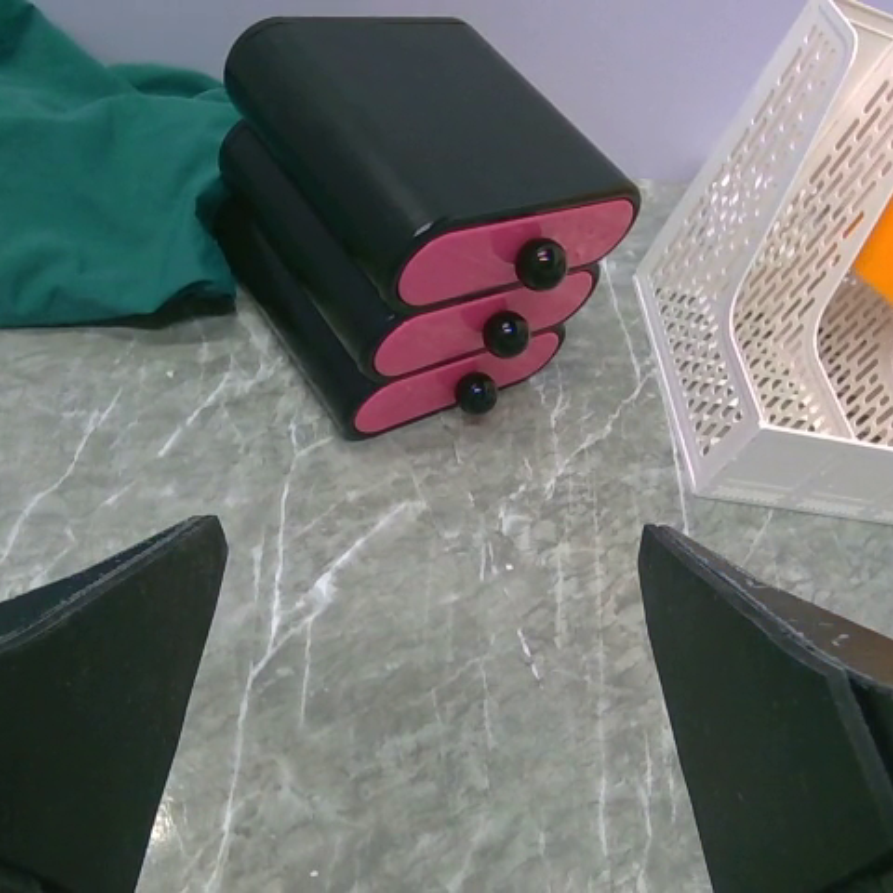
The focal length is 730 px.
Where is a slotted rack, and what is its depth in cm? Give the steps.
Pixel: (815, 404)
Opposite edges: (759, 80), (891, 521)
Apparent size = √((891 - 759)² + (521 - 80)²) = 460 px
Real size ≈ 37.1 cm
Distance = focal length × real size / apparent size = 730 × 37.1 / 460 = 58.9 cm
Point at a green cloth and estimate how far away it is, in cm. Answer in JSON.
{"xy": [54, 172], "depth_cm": 47.5}
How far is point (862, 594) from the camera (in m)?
0.56
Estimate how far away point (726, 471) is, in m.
0.54
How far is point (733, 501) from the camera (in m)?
0.57
